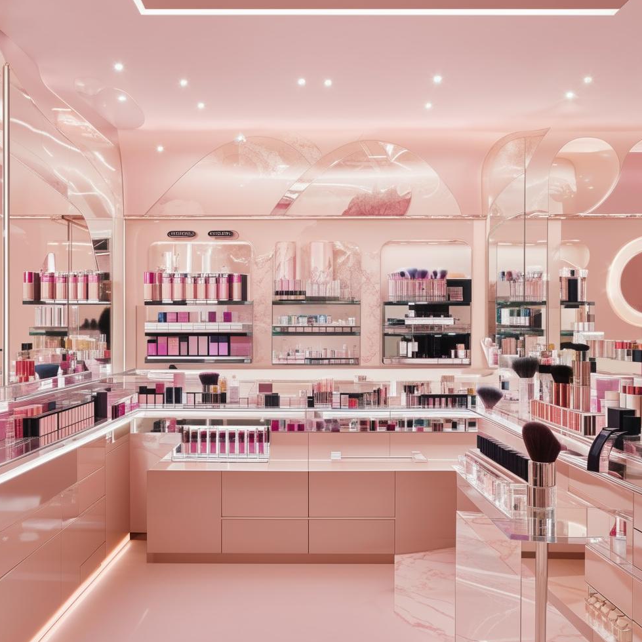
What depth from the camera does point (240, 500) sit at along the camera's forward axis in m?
4.13

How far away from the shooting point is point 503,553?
225cm

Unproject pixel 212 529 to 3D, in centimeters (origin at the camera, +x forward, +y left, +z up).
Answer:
(413, 74, -141)

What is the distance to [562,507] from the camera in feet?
6.32

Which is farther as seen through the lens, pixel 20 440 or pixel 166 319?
pixel 166 319

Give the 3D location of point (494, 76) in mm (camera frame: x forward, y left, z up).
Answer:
(3951, -1126, 1585)

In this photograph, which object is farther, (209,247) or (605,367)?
(209,247)

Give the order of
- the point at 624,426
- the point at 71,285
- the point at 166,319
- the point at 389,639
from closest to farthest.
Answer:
1. the point at 624,426
2. the point at 389,639
3. the point at 71,285
4. the point at 166,319

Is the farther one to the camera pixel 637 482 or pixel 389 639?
pixel 389 639

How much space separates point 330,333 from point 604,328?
2.17 m

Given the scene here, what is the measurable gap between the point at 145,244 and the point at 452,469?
3.20 meters

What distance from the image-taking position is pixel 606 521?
1899 mm

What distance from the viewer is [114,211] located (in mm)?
5153

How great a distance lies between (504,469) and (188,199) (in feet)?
12.3

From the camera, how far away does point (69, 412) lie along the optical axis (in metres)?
3.52

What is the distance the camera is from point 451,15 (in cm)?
317

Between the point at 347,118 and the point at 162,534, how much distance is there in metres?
3.36

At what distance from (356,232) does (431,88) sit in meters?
1.51

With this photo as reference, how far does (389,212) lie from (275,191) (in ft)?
3.34

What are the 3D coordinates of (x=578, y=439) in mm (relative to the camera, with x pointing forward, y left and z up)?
(2772, -1165, -535)

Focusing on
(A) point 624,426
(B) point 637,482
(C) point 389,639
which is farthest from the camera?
(C) point 389,639

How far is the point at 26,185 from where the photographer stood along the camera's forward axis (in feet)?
11.8

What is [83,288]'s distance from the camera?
15.2 feet
